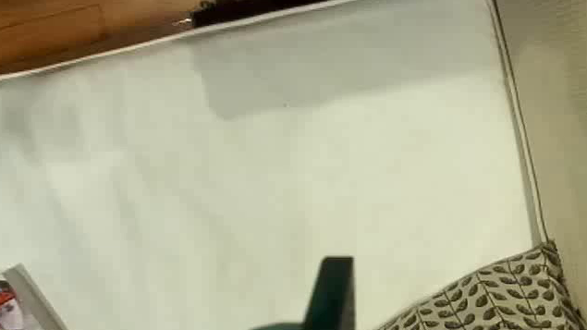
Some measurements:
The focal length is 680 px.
nearest pick (pixel 434,21, pixel 69,36): pixel 434,21
pixel 446,285 range from camera: 0.821 metres
distance from pixel 507,208 to pixel 69,36: 0.875 metres
distance camera to pixel 324,103: 0.810 metres
depth of pixel 488,304: 0.759 metres
pixel 519,21 observed depth: 0.745 metres
depth reading for pixel 507,208: 0.812 metres
